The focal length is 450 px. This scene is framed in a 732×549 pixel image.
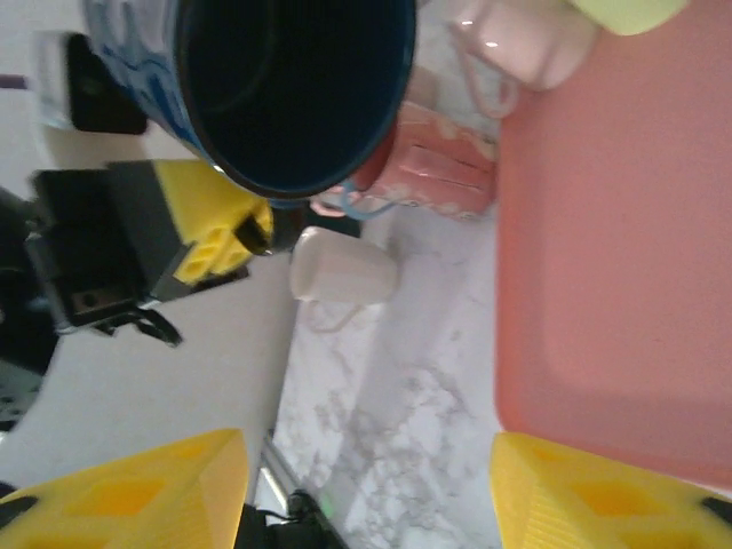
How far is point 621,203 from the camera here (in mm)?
298

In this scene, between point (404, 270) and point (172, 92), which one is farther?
point (404, 270)

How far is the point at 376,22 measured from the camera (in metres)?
0.16

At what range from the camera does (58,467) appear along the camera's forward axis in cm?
71.9

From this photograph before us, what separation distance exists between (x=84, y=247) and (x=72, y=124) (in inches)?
2.26

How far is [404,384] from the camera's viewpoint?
1.605ft

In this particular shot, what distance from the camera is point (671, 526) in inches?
2.24

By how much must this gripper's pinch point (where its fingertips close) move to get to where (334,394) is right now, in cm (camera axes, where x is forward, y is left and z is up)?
(54.5, 4.5, -12.8)

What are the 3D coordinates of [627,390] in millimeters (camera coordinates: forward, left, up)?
(272, -160, -69)

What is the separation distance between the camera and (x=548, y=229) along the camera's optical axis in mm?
350

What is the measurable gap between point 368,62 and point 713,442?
0.25m

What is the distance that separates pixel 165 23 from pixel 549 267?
0.31m

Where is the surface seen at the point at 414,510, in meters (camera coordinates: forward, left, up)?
(0.433, -0.047, -0.225)

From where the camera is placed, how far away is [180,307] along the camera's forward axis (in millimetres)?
787

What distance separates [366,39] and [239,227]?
8.9 cm

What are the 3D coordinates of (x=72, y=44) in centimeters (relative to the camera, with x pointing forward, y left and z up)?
(19.5, 12.8, 10.2)

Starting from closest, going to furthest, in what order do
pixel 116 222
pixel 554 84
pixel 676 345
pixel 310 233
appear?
1. pixel 116 222
2. pixel 676 345
3. pixel 554 84
4. pixel 310 233

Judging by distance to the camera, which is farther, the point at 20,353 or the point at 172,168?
the point at 20,353

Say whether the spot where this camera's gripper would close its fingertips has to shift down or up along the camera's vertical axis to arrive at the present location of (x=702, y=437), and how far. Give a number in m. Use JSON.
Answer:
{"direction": "down", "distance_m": 0.047}

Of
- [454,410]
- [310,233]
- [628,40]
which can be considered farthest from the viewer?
[310,233]

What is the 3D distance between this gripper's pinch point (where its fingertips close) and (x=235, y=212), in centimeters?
11.7

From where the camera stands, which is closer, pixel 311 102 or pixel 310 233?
pixel 311 102

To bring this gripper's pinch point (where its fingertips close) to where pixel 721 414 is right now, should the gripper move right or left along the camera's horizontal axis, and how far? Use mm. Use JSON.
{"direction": "right", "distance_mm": 181}

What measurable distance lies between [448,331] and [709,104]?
0.27 metres

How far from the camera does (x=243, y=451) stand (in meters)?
0.09

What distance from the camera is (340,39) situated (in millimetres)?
173

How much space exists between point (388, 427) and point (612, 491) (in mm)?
451
